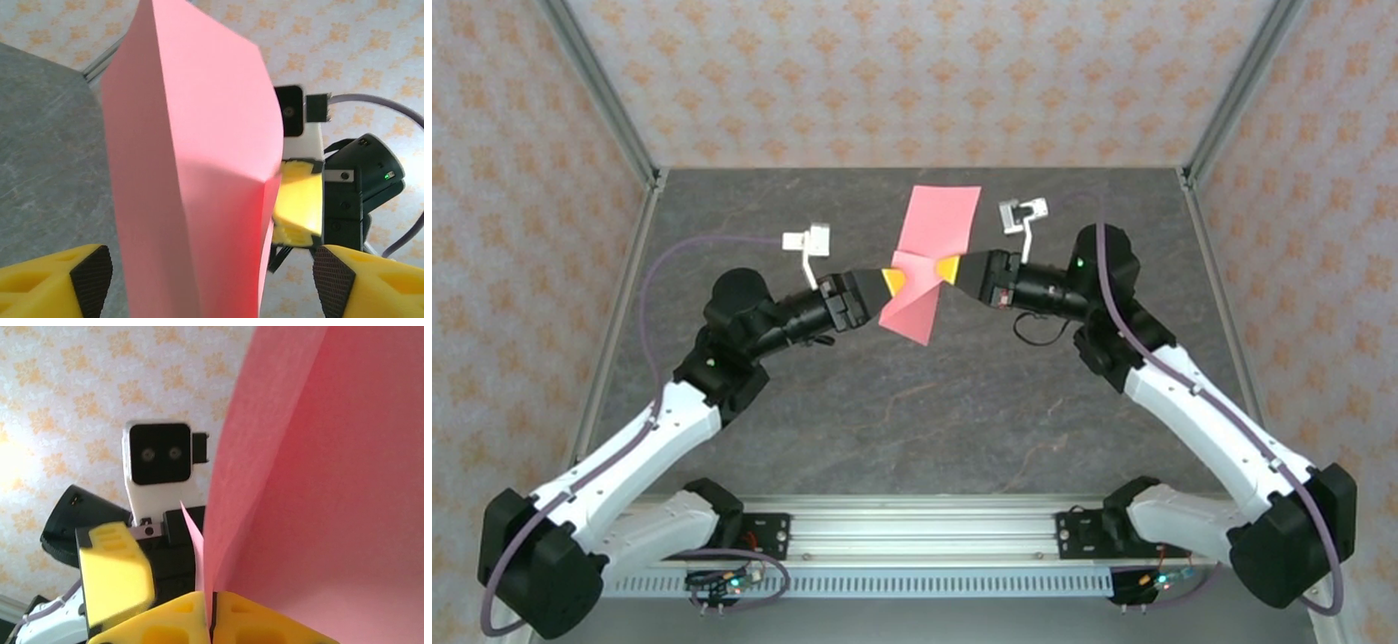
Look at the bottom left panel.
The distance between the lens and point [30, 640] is 38.0 cm.
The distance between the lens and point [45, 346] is 64.5 cm.
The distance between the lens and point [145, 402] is 68.6 cm.
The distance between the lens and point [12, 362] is 64.5 cm.
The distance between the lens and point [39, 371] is 65.2 cm.
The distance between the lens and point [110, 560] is 14.2 cm.
